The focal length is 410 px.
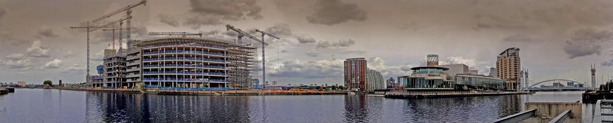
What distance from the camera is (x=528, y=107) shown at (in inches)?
1061

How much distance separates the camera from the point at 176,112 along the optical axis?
65062 mm

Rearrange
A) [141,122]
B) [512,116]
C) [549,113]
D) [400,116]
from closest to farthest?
[512,116] < [549,113] < [141,122] < [400,116]

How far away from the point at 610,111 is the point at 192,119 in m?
44.8

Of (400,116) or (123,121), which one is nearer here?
(123,121)

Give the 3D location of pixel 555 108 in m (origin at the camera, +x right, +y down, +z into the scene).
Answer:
(15.63, 2.99, 25.78)

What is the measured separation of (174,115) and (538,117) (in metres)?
47.9

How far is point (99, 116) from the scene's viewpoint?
59625mm

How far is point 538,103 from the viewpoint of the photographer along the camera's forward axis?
87.3 ft

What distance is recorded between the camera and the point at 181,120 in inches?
2061

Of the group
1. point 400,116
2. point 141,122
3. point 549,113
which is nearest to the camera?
point 549,113

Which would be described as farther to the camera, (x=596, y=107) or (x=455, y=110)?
(x=455, y=110)

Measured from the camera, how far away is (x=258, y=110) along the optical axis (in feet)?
243

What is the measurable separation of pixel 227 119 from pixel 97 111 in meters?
26.4

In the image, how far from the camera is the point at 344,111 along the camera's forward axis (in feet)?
233

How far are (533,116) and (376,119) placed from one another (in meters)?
32.2

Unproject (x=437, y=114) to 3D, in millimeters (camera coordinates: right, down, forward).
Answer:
(20461, 8343, 63906)

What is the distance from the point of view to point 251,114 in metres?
64.1

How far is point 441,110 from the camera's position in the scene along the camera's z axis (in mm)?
73438

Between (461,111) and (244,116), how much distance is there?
121 feet

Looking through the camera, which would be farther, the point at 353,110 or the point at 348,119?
the point at 353,110

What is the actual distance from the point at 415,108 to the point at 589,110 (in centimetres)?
2870

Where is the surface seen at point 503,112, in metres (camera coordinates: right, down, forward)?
(33.57, 8.74, 70.06)
